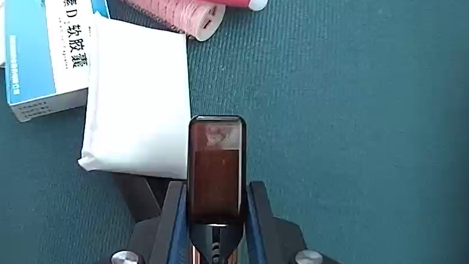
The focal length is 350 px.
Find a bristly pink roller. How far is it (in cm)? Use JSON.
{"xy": [169, 7], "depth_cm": 18.1}
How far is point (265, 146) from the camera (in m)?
0.170
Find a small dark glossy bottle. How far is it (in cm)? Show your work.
Pixel: (216, 170)
Edges: (187, 202), (246, 202)
Size in the image = 246 - 187 = 59 px
True size ~ 1.9 cm
Depth = focal length * true size / size in the image = 350 * 1.9 / 59 = 11.3 cm
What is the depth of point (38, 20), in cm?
18.2
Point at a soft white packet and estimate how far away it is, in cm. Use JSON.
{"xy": [139, 102], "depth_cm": 15.0}
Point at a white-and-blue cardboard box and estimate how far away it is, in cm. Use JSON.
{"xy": [49, 32], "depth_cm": 18.1}
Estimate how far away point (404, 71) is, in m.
0.162
